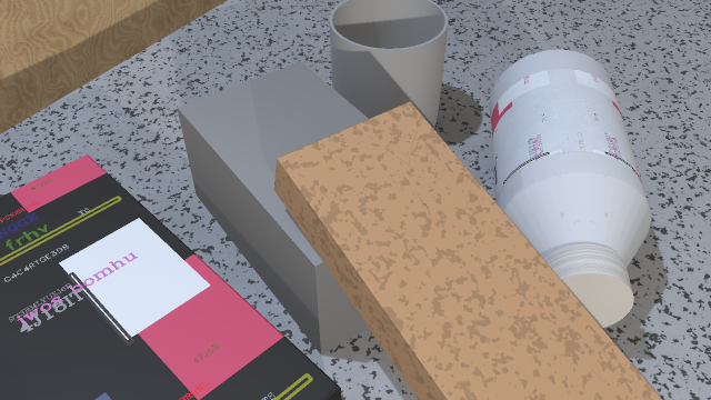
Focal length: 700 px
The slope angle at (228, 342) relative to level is 0 degrees.
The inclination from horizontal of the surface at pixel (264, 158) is 0 degrees.
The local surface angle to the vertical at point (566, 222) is 51 degrees.
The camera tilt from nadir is 47 degrees.
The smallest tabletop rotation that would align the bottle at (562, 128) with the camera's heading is 6 degrees.
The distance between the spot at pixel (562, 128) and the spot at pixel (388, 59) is 8.1 cm.
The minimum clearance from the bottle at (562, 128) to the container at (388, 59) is 2.4 cm.
